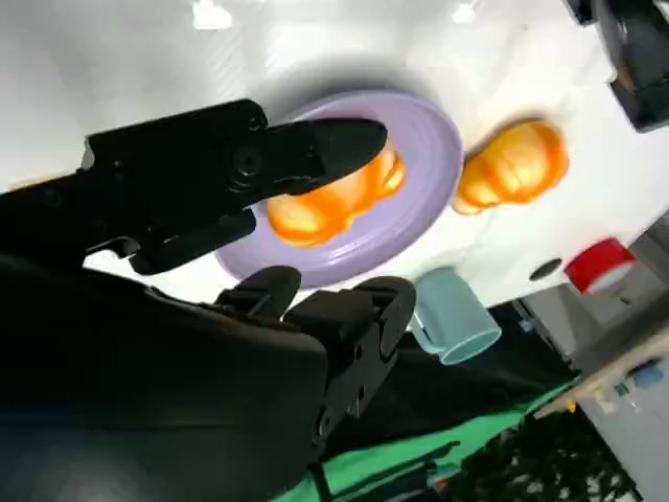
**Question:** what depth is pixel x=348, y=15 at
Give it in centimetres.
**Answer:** Approximately 21.8 centimeters

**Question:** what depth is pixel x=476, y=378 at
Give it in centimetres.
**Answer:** Approximately 94.1 centimeters

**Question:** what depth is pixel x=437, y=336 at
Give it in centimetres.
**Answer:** Approximately 46.1 centimeters

